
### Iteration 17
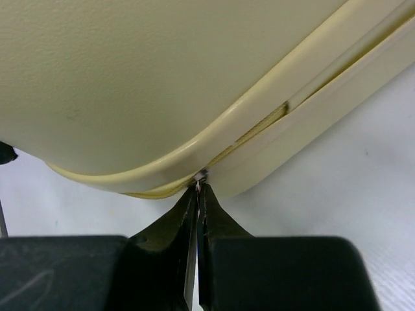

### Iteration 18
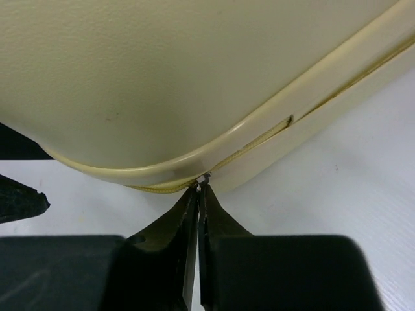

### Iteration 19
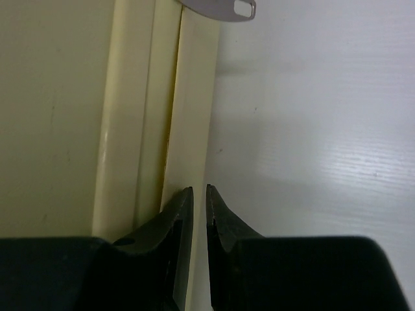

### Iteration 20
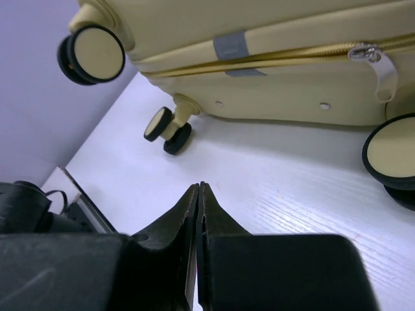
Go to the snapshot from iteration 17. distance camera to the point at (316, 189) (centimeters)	20
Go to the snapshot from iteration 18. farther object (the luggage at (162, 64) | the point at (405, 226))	point at (405, 226)
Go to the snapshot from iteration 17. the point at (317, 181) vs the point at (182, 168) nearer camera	point at (182, 168)
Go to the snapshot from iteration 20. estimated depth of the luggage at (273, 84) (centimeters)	23
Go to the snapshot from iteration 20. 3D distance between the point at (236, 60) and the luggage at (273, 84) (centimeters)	4
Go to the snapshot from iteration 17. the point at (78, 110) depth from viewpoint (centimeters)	8
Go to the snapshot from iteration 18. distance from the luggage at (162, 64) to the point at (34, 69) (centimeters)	3
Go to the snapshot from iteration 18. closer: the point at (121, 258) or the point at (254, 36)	point at (121, 258)
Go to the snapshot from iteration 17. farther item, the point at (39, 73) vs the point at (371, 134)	point at (371, 134)
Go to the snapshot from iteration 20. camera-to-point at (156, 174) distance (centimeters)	38
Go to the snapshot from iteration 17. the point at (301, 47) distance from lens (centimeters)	9
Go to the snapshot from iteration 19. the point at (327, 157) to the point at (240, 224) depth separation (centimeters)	11
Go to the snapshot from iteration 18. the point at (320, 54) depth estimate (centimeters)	9
